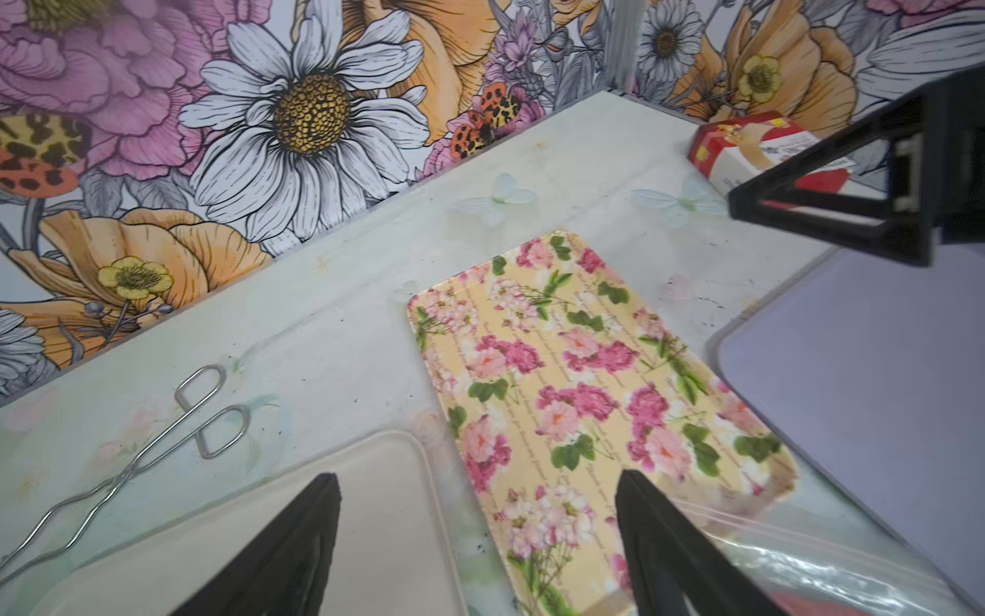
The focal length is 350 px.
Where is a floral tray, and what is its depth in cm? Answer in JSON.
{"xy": [586, 374], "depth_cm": 31.4}
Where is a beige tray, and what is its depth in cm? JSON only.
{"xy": [386, 514], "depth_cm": 26.8}
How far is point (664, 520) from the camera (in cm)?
7.4
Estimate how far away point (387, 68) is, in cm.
46.1
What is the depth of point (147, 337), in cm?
42.1
